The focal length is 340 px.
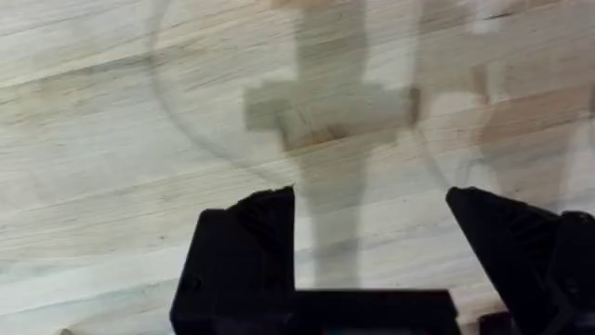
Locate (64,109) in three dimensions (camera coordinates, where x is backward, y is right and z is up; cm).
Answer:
(-36.7, -25.0, 6.7)

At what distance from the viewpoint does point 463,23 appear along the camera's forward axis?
0.350 m

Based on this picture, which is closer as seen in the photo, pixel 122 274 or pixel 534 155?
pixel 534 155

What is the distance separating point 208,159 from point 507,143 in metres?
0.353

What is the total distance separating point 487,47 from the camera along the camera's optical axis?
1.183ft

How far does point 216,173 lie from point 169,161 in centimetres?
5.5

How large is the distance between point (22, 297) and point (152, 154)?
284 millimetres

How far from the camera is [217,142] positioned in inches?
15.23

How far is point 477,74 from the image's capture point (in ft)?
1.216

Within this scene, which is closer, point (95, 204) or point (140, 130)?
point (140, 130)

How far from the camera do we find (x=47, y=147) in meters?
0.382

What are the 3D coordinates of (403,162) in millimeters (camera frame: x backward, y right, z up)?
(-406, 130, 10)

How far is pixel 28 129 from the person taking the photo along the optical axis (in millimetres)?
373

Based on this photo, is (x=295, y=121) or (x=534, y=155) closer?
(x=295, y=121)

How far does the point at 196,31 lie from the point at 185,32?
0.037 ft

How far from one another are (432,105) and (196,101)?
263mm

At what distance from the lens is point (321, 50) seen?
35.4 centimetres

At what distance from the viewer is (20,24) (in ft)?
1.098

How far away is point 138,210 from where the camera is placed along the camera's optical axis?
415 mm

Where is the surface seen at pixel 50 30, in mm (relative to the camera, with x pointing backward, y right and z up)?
(-337, -244, 140)

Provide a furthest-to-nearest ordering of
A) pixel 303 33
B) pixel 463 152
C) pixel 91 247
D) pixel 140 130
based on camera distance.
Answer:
1. pixel 91 247
2. pixel 463 152
3. pixel 140 130
4. pixel 303 33

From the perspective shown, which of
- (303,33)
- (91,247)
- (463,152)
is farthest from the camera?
(91,247)

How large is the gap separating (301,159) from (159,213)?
0.188m
